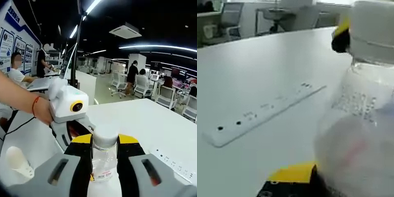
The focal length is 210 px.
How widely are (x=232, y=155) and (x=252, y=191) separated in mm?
69

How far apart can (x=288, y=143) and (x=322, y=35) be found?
92.6 cm

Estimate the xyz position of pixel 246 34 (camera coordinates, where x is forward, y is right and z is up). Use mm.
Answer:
(3248, -861, 987)

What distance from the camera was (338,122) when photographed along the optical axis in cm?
7.9

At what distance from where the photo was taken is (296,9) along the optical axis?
2.933 m

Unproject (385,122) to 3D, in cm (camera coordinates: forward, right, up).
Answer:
(6.7, 3.1, -0.9)

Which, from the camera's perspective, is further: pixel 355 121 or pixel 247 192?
pixel 247 192

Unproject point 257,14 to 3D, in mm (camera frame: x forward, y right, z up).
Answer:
(2928, -650, 1213)

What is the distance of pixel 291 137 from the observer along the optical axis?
0.304 metres

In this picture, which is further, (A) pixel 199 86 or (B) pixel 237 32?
(B) pixel 237 32

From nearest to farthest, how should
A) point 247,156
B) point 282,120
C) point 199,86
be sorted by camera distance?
point 247,156 < point 282,120 < point 199,86

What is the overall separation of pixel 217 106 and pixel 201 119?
0.050 metres

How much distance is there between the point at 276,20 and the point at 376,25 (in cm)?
308.7

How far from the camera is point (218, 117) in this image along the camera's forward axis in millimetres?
350

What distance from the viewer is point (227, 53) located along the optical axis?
731mm

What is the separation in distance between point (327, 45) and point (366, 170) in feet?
2.819

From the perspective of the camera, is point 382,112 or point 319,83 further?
point 319,83

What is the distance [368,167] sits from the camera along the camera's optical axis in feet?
0.237

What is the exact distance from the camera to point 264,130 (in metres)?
0.318

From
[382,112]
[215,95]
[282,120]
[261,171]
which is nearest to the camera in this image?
[382,112]

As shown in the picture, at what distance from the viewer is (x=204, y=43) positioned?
2944mm

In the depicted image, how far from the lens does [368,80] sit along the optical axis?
0.070 meters

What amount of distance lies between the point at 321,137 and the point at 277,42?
86.0 centimetres
